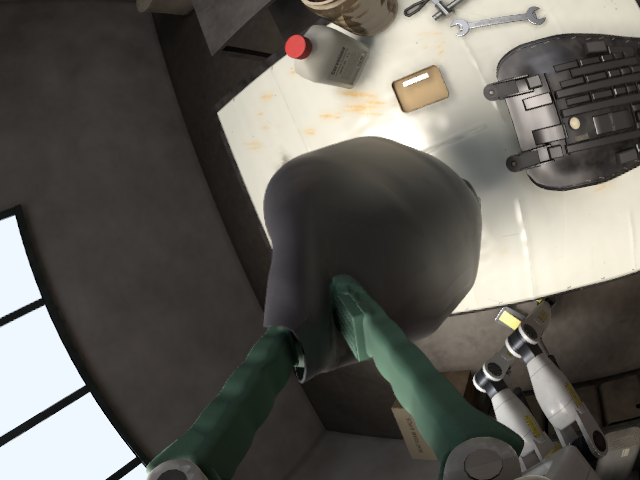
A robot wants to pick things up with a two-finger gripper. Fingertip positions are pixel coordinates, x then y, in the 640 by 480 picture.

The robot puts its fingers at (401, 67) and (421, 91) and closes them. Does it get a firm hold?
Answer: Yes

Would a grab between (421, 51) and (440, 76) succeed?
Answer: No

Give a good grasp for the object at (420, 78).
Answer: [[406, 67], [420, 90]]

